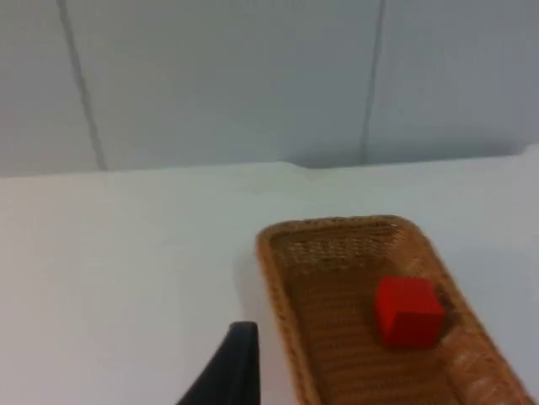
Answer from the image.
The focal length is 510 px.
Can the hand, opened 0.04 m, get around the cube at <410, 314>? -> no
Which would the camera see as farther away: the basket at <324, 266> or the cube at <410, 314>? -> the basket
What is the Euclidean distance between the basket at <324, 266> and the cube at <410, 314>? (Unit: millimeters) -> About 140 mm, straight-line.
